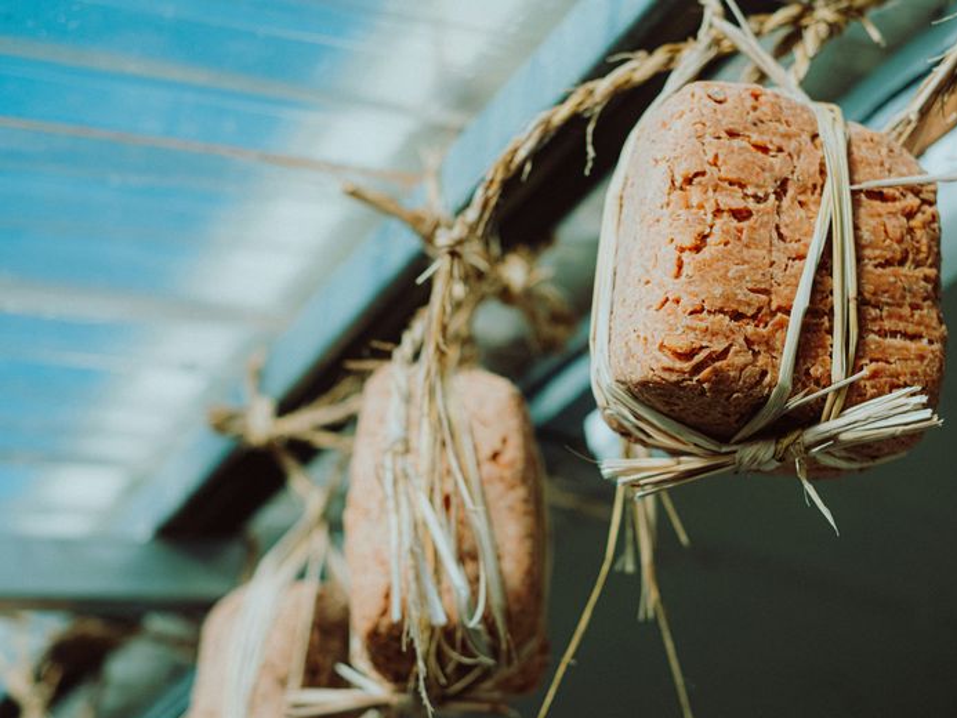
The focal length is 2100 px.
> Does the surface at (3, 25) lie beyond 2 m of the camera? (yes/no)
No.
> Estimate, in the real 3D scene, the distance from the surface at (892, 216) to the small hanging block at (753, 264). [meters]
0.08
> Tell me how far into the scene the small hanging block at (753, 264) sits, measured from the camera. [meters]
0.97
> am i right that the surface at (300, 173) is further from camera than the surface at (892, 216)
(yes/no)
Yes.
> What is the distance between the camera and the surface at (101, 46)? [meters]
1.34
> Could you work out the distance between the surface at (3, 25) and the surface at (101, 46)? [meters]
0.06
